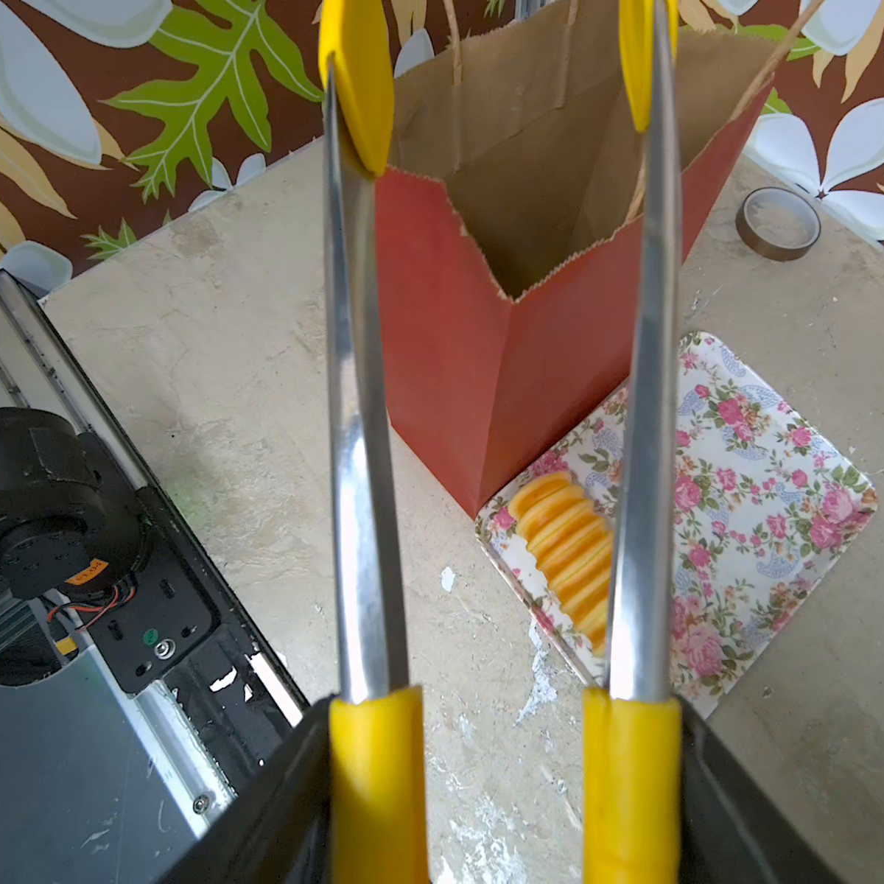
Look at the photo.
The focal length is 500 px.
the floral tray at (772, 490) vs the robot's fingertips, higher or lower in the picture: higher
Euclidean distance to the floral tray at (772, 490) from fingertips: 41.5 cm
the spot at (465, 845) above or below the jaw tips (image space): below
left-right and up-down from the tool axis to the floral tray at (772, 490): right: 23.8 cm and down: 14.2 cm
